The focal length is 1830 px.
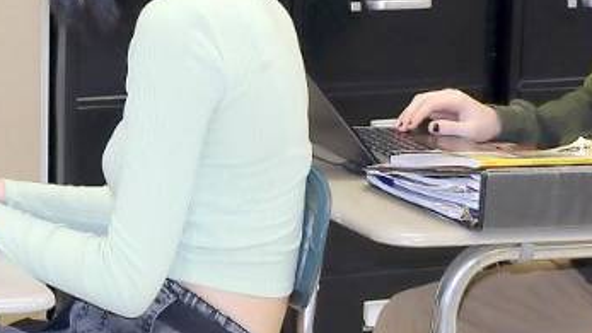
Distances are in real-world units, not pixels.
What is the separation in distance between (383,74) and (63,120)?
24.0 inches

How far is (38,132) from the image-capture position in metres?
3.25

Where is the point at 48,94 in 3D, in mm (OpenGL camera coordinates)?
(-443, 128, -3265)

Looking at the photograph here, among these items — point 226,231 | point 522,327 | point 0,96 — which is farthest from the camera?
point 0,96

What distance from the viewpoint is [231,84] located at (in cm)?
197

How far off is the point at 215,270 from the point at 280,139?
0.16 meters

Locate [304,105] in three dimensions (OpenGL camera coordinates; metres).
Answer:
(0.01, 0.07, -2.09)

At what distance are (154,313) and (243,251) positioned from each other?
120 mm

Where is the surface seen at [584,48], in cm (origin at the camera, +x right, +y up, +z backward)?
(56, 23, -355)

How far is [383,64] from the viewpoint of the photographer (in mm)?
3407

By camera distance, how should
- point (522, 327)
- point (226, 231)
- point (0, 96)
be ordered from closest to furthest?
1. point (226, 231)
2. point (522, 327)
3. point (0, 96)

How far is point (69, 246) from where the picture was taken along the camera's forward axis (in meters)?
2.02

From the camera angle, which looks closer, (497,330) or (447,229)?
(447,229)

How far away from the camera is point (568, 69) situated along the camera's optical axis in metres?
3.55

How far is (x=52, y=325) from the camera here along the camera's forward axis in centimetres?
220

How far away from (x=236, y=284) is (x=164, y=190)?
17cm

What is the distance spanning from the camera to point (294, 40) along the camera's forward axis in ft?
6.91

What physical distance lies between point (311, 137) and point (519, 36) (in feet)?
3.50

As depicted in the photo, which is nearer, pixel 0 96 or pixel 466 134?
pixel 466 134

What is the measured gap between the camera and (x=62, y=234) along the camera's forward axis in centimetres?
204

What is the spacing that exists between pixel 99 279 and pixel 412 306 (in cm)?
82

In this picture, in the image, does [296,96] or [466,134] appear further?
[466,134]

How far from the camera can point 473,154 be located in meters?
2.29
